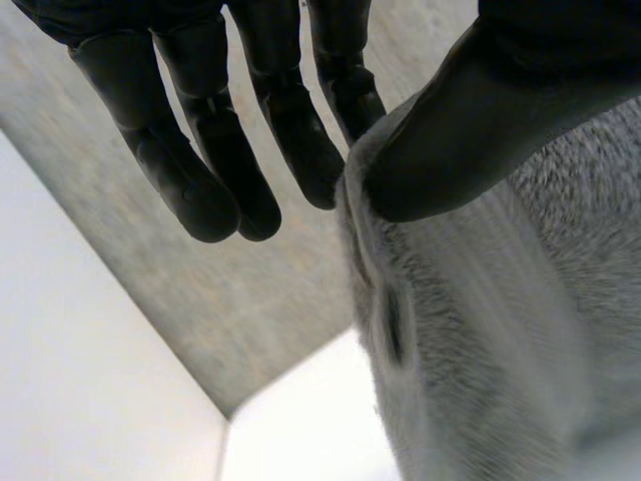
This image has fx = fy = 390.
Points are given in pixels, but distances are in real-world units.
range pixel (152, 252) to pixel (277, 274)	20.6 cm
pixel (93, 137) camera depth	60.5 cm
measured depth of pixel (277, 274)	67.1 cm
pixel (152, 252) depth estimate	63.7 cm
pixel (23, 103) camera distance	58.6 cm
